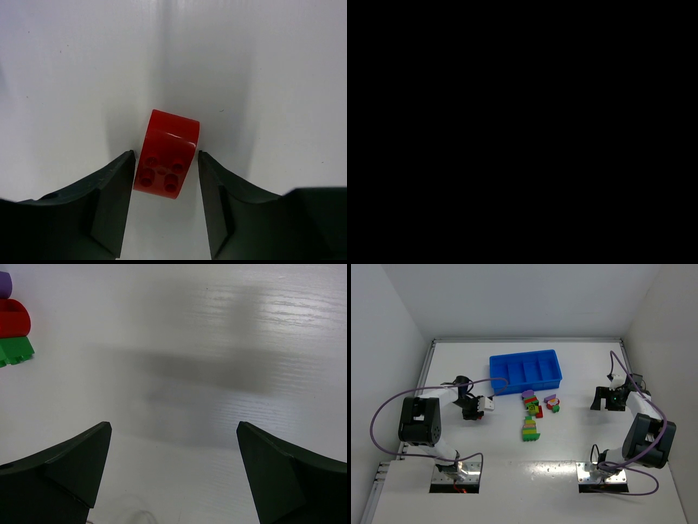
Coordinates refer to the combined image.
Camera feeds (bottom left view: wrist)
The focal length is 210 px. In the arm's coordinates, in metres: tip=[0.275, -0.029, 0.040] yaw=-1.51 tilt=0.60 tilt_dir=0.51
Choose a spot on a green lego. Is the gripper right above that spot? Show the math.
Green lego: pixel (15, 350)
Going straight down, the gripper lands at: (191, 400)
Gap right in the image ~ -0.177 m
Gap up in the image ~ 0.045 m
Image right, in the arm's axes = (cos(yaw), sin(yaw)) = (cos(-1.51), sin(-1.51)) = (0.061, -0.998)
Image up, in the arm's axes = (-sin(yaw), cos(yaw)) = (0.998, 0.061)
Move = gap right * image right + gap up * image up = -0.177 * (0.061, -0.998) + 0.045 * (0.998, 0.061) = (0.034, 0.179) m
New position = tip + move = (0.275, -0.029) + (0.034, 0.179) = (0.309, 0.150) m
Distance to move = sqrt(0.034**2 + 0.179**2) = 0.182 m
Lined up (within 0.02 m)? 0.182 >= 0.02, so no
